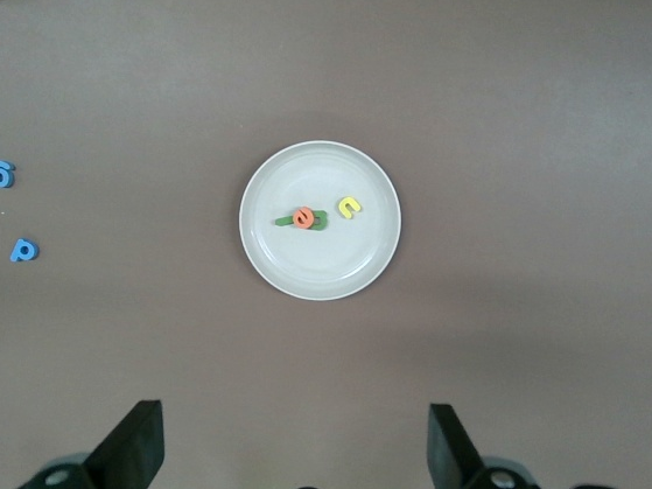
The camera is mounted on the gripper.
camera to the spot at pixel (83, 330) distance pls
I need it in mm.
Approximately 619 millimetres
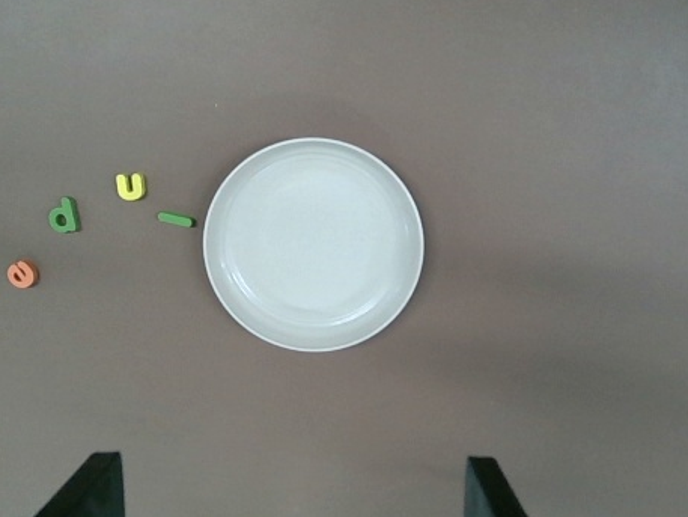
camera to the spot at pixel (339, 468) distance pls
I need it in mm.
Approximately 602 millimetres
